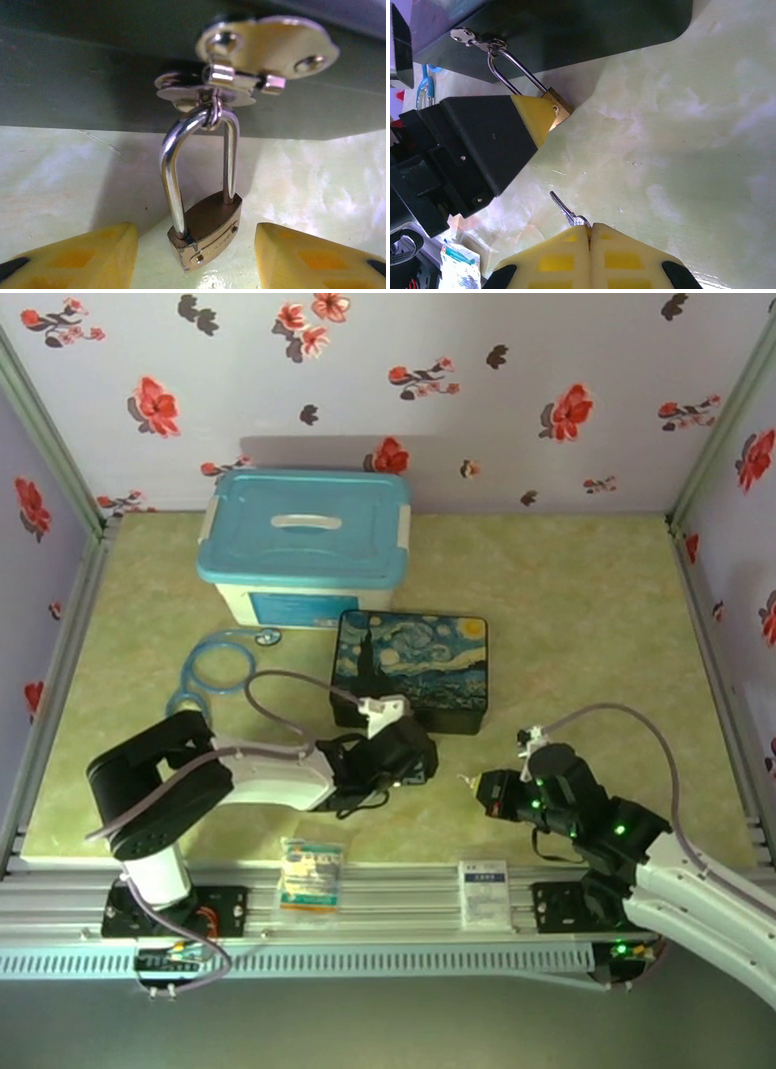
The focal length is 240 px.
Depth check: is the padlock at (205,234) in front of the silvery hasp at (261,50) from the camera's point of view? No.
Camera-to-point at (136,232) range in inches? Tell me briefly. The point at (136,232) is at a depth of 3.6 inches.
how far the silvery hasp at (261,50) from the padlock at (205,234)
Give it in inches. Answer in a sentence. The distance from the silvery hasp at (261,50) to the padlock at (205,234) is 2.4 inches.
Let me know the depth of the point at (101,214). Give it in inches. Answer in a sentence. The distance from the camera to the point at (101,214) is 3.7 inches.
